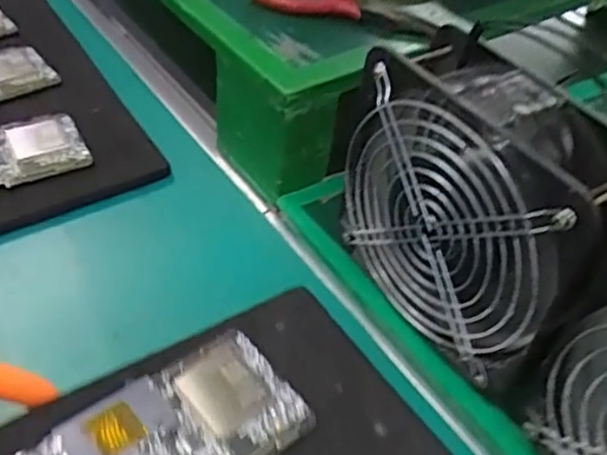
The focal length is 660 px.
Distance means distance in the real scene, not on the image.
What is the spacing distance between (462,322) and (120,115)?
14.39 inches

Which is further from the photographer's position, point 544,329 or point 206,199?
point 206,199

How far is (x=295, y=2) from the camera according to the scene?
48.5cm

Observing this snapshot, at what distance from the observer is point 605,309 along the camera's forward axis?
0.929ft

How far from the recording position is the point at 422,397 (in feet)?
1.263

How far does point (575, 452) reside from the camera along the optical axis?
0.318 metres

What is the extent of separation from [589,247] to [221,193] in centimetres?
29.1

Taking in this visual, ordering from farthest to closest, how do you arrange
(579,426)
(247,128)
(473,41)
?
1. (247,128)
2. (473,41)
3. (579,426)

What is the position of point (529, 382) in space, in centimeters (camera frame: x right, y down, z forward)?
(11.2, 7.7, 33.9)

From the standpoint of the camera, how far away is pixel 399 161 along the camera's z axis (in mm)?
350

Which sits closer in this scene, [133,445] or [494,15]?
[133,445]

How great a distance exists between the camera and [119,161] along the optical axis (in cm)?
52.3

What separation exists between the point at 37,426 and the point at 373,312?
21.1 cm

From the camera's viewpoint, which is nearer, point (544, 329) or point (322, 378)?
point (544, 329)

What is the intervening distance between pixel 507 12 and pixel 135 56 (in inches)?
14.05

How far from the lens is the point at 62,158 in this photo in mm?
492

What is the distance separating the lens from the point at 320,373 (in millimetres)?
375

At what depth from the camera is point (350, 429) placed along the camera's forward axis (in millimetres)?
355

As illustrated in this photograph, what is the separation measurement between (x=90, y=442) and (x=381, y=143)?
21.2cm

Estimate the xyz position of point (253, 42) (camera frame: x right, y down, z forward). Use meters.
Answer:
(-0.035, -0.127, 0.459)

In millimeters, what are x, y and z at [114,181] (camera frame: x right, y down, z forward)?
(-142, -34, 489)

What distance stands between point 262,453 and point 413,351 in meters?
0.116

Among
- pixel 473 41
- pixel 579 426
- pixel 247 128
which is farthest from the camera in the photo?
pixel 247 128
